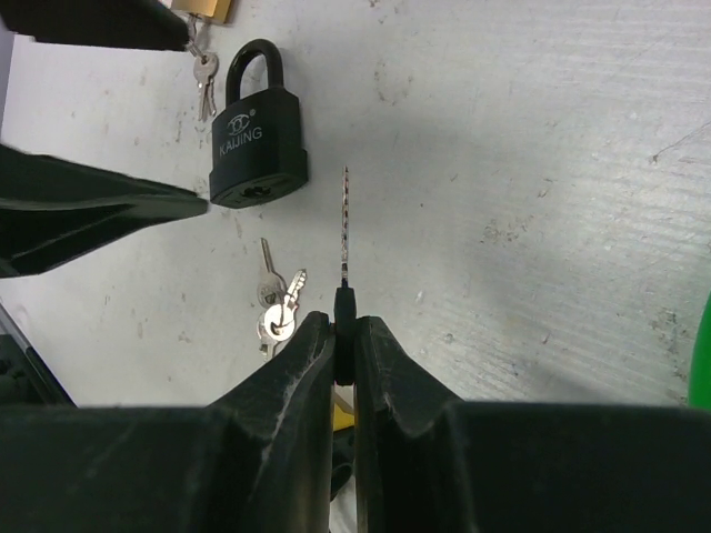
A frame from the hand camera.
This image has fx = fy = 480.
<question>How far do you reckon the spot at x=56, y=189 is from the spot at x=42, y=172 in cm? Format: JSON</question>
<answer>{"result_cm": 0.6}</answer>
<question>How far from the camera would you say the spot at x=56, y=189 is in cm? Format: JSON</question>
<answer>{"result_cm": 15.1}</answer>
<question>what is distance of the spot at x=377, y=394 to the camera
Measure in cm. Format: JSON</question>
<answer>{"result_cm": 8.4}</answer>
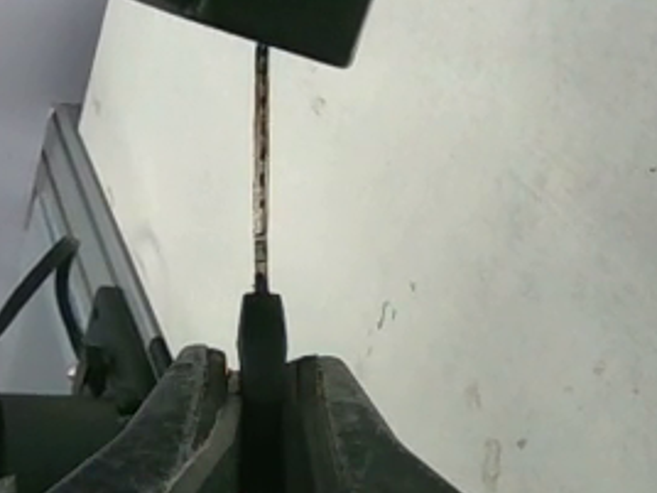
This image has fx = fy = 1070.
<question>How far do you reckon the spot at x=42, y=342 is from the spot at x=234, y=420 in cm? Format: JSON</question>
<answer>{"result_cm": 52.5}</answer>
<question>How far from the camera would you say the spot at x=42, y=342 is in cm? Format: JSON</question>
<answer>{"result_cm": 62.0}</answer>
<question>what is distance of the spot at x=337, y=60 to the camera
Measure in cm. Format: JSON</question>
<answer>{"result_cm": 12.0}</answer>
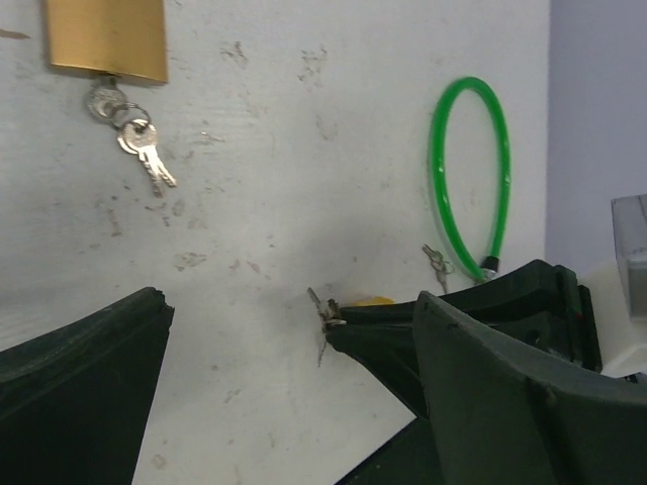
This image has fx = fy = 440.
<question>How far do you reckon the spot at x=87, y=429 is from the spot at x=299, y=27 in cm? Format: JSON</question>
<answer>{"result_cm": 29.7}</answer>
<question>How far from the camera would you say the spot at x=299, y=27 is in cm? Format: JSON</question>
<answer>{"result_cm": 31.3}</answer>
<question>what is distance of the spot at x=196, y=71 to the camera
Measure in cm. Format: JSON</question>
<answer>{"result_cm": 25.7}</answer>
